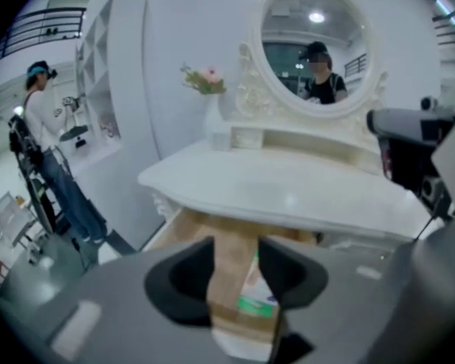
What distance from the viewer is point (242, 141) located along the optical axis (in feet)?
1.36

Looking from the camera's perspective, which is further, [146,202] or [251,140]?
[146,202]

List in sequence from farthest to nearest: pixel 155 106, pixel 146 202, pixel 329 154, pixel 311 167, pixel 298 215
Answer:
pixel 146 202 → pixel 155 106 → pixel 329 154 → pixel 311 167 → pixel 298 215

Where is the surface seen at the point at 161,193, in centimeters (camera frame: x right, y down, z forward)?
(-15.5, 2.7, 26.2)

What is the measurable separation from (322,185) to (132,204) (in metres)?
1.05

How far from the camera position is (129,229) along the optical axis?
0.73 m

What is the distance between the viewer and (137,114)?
0.62 meters

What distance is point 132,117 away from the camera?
60.2 cm

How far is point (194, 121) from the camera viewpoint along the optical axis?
604 mm

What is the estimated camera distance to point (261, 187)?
0.812 ft

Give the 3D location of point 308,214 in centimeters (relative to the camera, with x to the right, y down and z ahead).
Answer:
(14.0, 5.8, 18.1)

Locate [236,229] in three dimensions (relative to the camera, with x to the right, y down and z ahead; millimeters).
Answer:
(24, 129, 317)

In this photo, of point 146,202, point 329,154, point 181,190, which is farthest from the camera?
point 146,202

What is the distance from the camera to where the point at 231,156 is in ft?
1.23

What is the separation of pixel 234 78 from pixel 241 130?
0.25 meters

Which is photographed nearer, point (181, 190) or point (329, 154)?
point (181, 190)

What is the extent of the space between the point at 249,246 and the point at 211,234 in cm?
10.3

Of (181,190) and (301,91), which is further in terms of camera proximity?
(301,91)

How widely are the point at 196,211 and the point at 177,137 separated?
59.0 cm

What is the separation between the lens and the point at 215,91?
1.337 ft

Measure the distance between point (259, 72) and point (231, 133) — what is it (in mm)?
272

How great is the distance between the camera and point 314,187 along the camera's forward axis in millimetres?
234

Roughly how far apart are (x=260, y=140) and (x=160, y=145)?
75.6cm
